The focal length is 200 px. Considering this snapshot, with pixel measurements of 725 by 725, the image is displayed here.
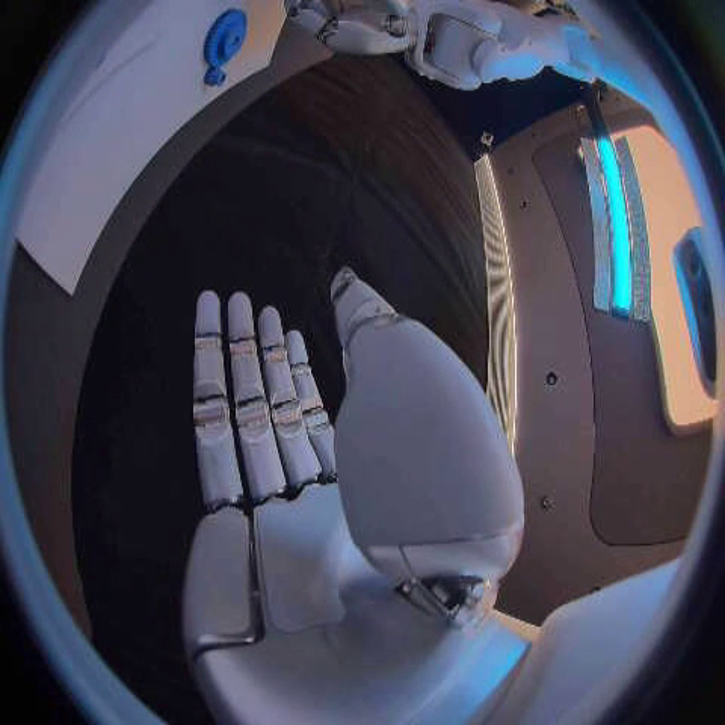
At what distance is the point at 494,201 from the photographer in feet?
4.75
